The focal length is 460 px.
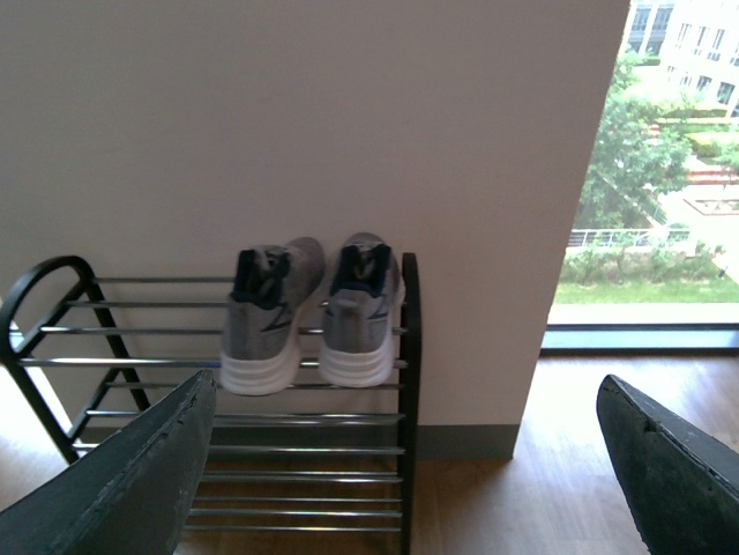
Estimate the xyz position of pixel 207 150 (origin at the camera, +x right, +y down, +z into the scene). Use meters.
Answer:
(-0.188, -0.153, 0.529)

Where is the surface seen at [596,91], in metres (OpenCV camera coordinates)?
(0.243, -0.205, 0.489)

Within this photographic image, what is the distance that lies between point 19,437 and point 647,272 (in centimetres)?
144.3

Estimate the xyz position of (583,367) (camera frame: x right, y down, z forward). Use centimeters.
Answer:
(57.0, 22.4, 121.8)

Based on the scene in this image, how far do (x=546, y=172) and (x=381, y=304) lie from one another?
25.8 cm

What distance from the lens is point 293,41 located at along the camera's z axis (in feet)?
1.526

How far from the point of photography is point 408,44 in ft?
1.525

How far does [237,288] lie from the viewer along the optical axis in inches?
18.20

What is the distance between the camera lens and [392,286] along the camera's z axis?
502 mm

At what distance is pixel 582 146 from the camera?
52.0cm

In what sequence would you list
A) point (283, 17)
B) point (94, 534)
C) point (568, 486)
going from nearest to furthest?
1. point (94, 534)
2. point (283, 17)
3. point (568, 486)

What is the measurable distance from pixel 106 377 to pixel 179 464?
753 millimetres

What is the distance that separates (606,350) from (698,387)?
222 millimetres

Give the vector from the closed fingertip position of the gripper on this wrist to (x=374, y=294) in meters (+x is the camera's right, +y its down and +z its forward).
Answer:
(-0.003, -0.011, 0.363)

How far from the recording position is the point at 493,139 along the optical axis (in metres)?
0.516

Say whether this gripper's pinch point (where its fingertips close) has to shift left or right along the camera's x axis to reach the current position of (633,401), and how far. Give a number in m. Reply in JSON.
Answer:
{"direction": "right", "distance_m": 0.043}

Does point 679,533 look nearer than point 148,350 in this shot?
Yes

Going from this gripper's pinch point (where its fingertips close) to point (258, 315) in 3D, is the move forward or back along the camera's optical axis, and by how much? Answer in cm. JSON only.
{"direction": "forward", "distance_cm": 35.2}

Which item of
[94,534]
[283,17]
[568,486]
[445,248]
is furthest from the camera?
[568,486]

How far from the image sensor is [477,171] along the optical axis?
53.7 centimetres

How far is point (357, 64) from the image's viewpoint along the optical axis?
1.559 feet

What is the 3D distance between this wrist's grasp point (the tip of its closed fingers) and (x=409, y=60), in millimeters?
451

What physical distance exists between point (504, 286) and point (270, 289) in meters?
0.324

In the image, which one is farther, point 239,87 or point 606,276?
point 606,276

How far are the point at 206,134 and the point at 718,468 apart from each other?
0.546m

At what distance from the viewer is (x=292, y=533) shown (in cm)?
83.0

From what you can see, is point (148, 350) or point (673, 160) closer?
point (148, 350)
